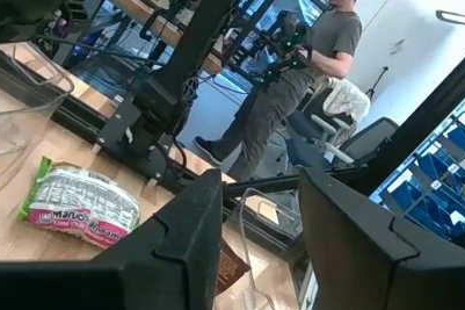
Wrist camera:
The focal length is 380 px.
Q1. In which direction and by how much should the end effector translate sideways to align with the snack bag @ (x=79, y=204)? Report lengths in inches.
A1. From here, 7.4 in left.

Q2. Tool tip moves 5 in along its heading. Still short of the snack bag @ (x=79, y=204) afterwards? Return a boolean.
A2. True

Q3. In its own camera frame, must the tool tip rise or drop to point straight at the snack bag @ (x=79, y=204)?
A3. Move the hand down.

